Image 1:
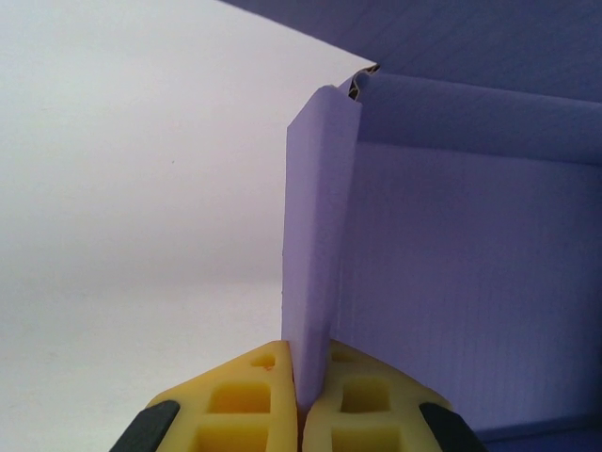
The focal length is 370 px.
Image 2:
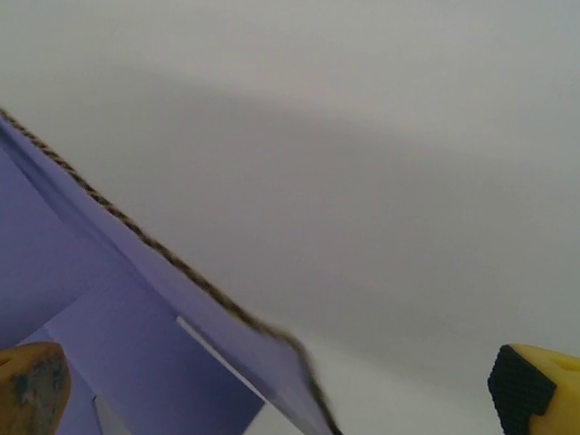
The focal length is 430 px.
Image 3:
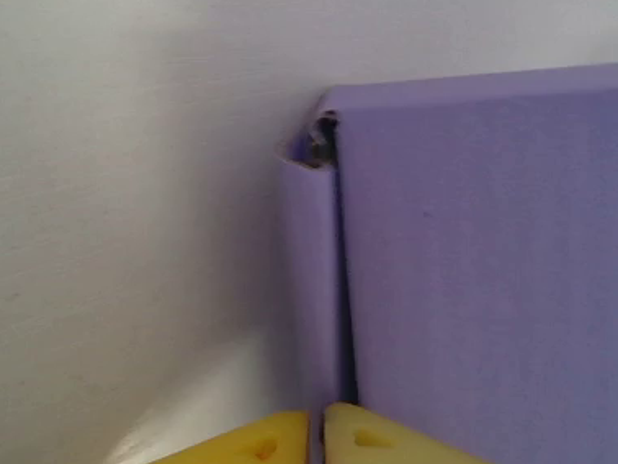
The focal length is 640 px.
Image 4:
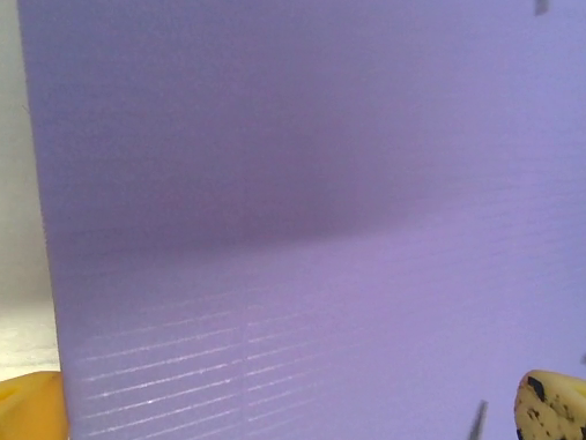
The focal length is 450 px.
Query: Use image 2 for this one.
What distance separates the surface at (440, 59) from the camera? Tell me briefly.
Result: Approximately 13.3 inches.
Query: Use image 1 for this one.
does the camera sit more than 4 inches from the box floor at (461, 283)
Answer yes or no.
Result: Yes
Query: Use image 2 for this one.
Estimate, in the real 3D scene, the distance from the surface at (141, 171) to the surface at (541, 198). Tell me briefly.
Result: Straight line: 11.0 inches.
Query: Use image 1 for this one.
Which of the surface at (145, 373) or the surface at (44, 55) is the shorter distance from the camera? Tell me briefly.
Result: Going with the surface at (145, 373).
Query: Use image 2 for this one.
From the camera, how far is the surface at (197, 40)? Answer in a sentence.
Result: The surface at (197, 40) sits about 15.5 inches away.
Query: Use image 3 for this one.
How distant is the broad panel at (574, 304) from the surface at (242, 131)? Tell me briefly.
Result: Best guess: 2.3 inches.
